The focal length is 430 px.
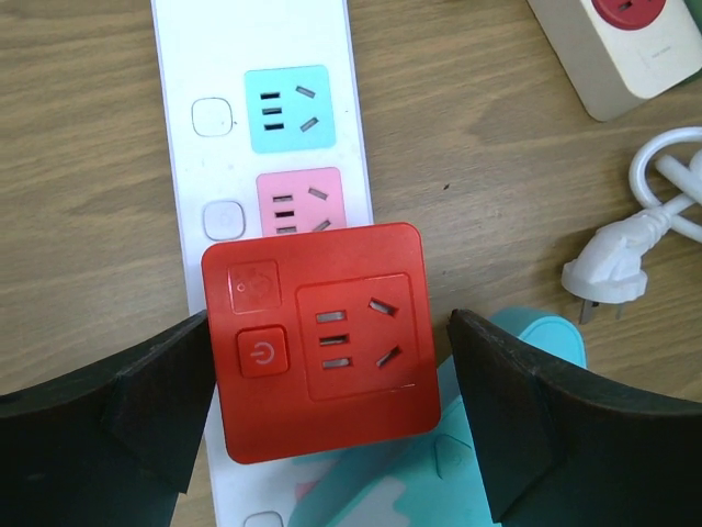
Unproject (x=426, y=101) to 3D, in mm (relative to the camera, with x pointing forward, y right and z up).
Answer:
(210, 35, 82)

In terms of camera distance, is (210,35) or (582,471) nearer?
(582,471)

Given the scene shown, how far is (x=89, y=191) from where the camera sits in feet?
0.628

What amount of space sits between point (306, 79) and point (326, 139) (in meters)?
0.026

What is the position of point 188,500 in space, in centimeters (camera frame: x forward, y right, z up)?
(19.5, -7.6, -10.6)

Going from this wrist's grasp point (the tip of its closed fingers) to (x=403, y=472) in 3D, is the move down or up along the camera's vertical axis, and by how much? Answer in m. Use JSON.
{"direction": "down", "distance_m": 0.053}

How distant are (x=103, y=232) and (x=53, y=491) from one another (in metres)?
0.151

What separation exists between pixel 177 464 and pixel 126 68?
17.5cm

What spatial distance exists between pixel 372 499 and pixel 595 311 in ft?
0.493

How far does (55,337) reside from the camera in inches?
7.44

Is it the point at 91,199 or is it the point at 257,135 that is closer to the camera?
the point at 257,135

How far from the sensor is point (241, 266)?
111mm

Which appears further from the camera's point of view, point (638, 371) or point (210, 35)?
point (638, 371)

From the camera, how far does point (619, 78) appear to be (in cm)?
19.3

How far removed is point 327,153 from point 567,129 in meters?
0.131

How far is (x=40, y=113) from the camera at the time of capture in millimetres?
189

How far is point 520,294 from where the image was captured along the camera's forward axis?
21.4cm

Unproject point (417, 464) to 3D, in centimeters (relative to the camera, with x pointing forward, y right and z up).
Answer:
(14.7, 2.2, -6.7)

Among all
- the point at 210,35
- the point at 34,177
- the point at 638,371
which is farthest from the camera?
the point at 638,371

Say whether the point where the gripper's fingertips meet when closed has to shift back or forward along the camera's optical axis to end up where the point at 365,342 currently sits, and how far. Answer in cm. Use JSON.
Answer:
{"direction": "back", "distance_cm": 3.5}

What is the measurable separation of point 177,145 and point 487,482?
0.158 metres

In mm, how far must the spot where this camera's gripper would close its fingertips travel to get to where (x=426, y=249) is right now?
77

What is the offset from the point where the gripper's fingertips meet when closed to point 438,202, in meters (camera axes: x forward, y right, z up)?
(0.060, 0.047, 0.049)

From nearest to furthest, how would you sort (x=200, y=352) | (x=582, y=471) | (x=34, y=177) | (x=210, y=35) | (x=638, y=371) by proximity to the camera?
(x=582, y=471)
(x=200, y=352)
(x=210, y=35)
(x=34, y=177)
(x=638, y=371)

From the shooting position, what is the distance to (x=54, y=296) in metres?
0.189

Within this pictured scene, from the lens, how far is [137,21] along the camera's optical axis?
0.195 metres

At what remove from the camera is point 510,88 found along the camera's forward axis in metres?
0.215
